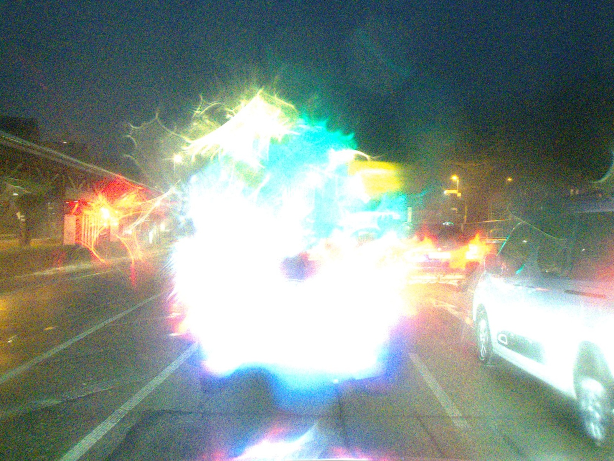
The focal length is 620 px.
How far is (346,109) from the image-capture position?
47.8 m

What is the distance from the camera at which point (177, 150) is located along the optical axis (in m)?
13.7

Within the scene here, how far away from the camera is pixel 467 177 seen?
46.5 meters

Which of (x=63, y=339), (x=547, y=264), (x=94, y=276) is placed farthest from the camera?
(x=94, y=276)

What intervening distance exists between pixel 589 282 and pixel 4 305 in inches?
452

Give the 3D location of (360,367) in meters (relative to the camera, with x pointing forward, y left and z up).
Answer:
(5.25, -0.45, -1.11)

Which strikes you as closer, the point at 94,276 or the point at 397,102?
the point at 94,276

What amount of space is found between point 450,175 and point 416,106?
19.0 ft

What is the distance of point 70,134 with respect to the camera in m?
55.6

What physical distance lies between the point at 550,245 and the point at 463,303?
30.3 feet

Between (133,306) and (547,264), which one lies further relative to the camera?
(133,306)

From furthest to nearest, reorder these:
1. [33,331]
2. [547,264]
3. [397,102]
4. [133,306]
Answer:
[397,102] → [133,306] → [33,331] → [547,264]

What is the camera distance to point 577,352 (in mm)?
4669

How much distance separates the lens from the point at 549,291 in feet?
17.5

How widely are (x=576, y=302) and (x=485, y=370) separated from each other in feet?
7.98

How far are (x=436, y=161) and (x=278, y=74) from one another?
43733 mm

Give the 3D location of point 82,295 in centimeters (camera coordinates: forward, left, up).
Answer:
(1472, 525, -144)

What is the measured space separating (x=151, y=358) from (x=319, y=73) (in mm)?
3940

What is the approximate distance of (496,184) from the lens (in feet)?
120

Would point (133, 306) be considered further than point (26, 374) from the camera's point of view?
Yes

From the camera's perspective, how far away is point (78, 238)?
1182 inches

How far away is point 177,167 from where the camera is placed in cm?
1361

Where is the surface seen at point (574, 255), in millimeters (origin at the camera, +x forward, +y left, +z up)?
(4808, -2109, -187)
